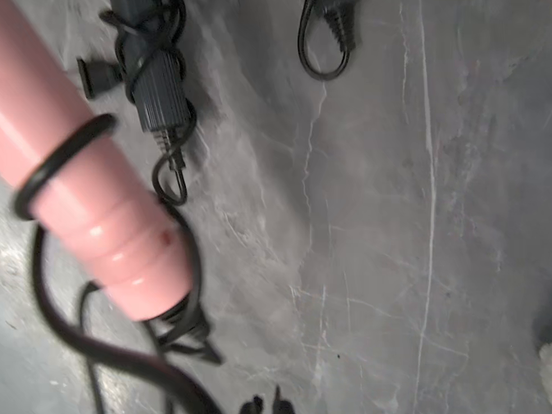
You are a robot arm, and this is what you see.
what is distance of point 36,339 to the camera
(Unit: centimeters) Round it. Spell it out. Answer: twenty-seven centimetres
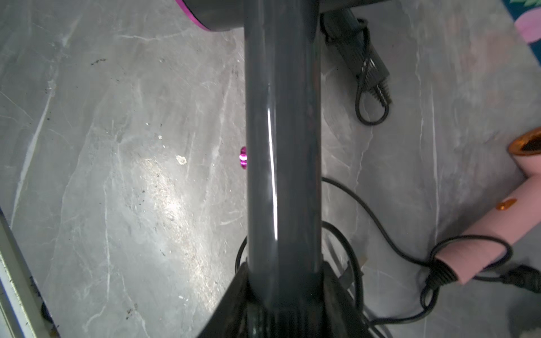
what is distance of point 83,242 to the camera
(Unit: centimeters) Round it. Spell it out. Answer: twenty-two centimetres
